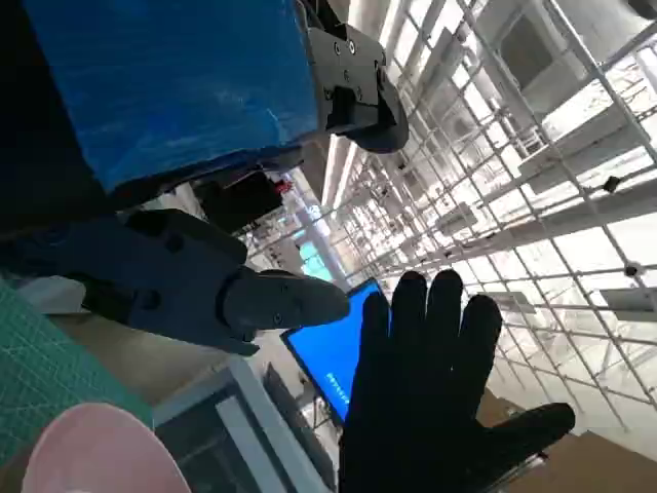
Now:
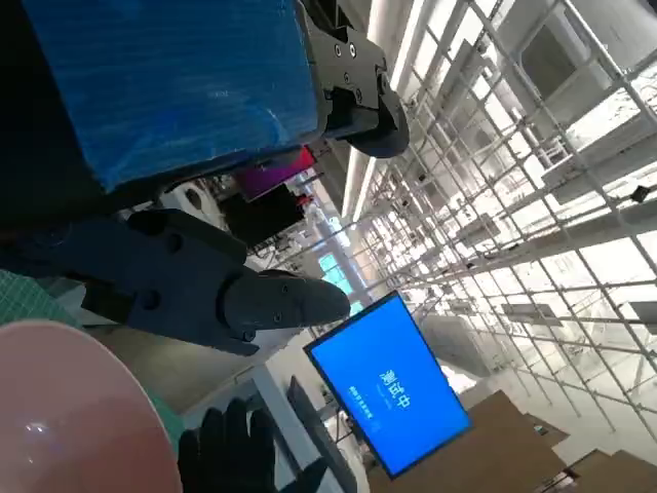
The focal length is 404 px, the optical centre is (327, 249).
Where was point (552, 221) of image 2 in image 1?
[528, 210]
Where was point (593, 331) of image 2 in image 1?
[565, 317]
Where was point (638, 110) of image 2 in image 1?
[611, 102]
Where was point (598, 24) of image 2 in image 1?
[575, 15]
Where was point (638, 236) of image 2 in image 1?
[608, 225]
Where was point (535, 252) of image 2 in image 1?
[511, 240]
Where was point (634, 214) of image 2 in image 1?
[606, 203]
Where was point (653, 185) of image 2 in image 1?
[624, 176]
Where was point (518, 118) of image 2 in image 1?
[497, 108]
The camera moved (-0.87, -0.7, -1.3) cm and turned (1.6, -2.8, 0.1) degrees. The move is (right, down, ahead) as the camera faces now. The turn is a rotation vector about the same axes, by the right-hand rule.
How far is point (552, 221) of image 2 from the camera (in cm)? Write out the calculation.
Same point in image 1: (528, 210)
Lens distortion: small
Corrected for the turn = (528, 210) rotated by (-1.6, 2.8, -0.1) degrees = (553, 220)
Parallax in x = 553 - 552 = 1 px, too small to triangulate
Estimated depth ≈ 380.5 cm
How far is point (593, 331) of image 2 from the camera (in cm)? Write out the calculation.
Same point in image 1: (565, 317)
Lens distortion: small
Corrected for the turn = (565, 317) rotated by (-1.6, 2.8, -0.1) degrees = (594, 331)
Parallax in x = 594 - 593 = 1 px, too small to triangulate
Estimated depth ≈ 401.1 cm
